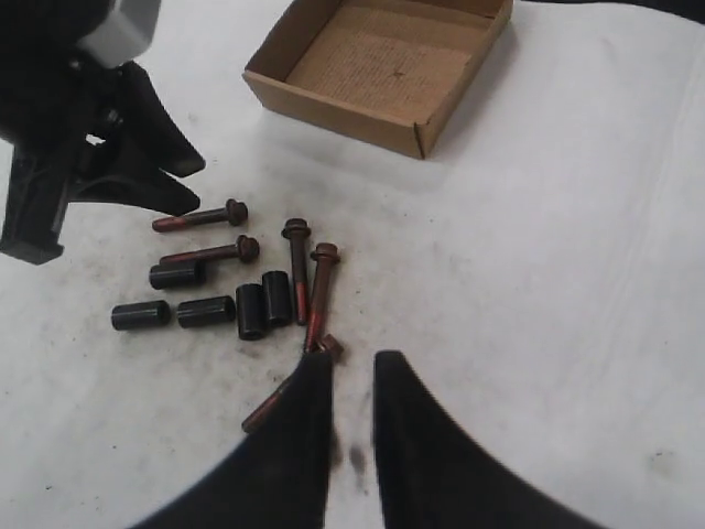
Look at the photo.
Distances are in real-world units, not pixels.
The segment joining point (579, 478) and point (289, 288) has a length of 0.198 metres.
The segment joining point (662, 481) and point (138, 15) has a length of 0.315 metres.
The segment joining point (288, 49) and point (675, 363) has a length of 0.352 metres.
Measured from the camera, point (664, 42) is 0.385 metres away.
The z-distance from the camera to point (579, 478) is 0.273 metres.
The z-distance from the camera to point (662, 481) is 0.265 metres.
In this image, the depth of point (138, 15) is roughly 0.210 metres.
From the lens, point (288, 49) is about 0.445 metres away.
